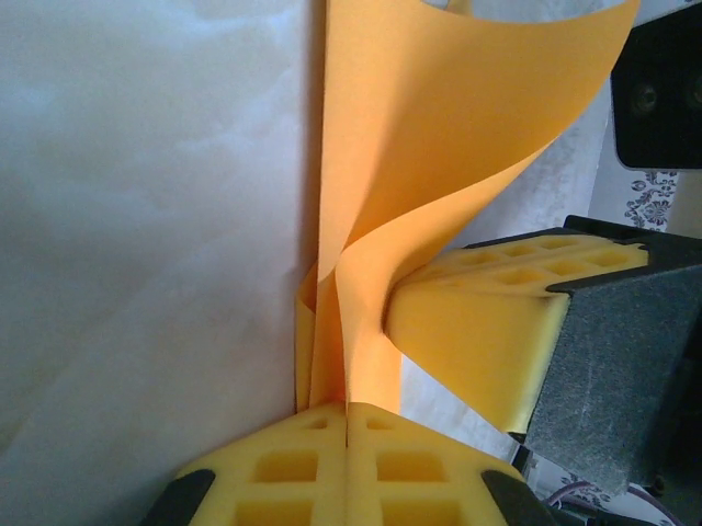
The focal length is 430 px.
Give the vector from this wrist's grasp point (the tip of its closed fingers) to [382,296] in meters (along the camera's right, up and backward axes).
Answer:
(0.008, 0.027, -0.010)

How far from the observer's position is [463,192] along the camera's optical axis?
98 mm

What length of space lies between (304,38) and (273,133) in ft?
0.052

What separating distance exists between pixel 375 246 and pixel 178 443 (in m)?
0.052

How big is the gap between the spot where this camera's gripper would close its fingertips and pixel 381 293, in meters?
0.030

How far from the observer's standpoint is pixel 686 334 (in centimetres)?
9.3

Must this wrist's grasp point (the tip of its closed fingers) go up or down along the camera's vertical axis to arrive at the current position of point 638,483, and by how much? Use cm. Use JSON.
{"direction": "down", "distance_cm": 1.9}

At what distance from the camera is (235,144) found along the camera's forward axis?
6.0 centimetres

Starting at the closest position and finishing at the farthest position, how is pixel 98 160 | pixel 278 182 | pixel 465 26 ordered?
pixel 98 160 → pixel 278 182 → pixel 465 26

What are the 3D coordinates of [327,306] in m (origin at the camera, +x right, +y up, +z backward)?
(-0.003, -0.008, -0.084)

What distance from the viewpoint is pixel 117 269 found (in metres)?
0.050

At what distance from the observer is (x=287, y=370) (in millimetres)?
82

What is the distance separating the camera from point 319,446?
7.2cm

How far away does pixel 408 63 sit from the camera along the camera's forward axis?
0.285 ft

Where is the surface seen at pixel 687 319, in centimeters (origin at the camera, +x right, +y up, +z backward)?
(7.4, -1.1, -9.2)

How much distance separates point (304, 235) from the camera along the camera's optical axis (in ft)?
0.254

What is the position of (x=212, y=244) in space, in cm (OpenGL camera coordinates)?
(-1.9, 0.3, -6.1)

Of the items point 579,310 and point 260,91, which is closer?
point 260,91

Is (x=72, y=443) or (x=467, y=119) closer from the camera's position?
(x=72, y=443)

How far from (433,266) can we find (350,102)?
0.055 meters

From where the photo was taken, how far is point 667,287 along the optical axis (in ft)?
0.292

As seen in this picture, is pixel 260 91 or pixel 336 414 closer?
pixel 260 91

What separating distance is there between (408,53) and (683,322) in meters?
0.082

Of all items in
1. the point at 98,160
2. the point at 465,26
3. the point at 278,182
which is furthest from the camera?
the point at 465,26

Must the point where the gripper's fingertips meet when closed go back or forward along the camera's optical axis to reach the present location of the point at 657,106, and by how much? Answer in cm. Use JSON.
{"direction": "forward", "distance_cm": 2.9}

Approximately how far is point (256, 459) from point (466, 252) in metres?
0.084

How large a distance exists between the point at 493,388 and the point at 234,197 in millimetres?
69
